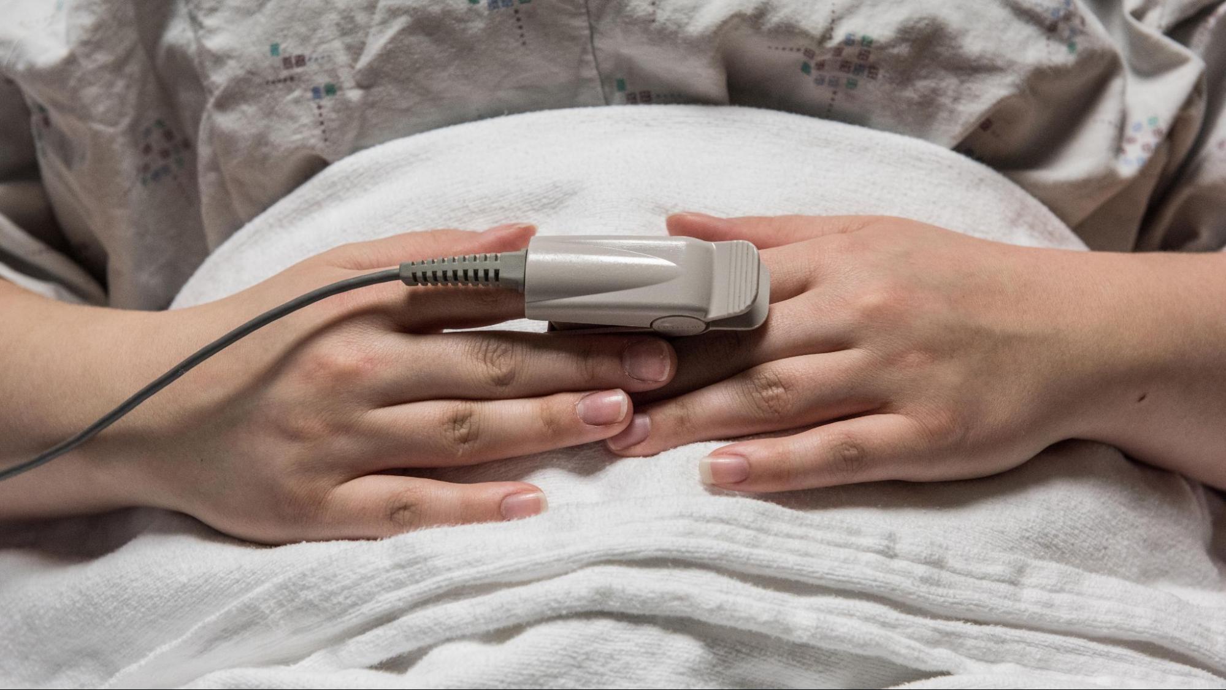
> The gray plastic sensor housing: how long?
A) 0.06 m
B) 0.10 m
A
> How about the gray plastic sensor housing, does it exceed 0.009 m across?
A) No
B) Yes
B
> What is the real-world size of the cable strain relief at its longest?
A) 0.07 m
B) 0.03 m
B
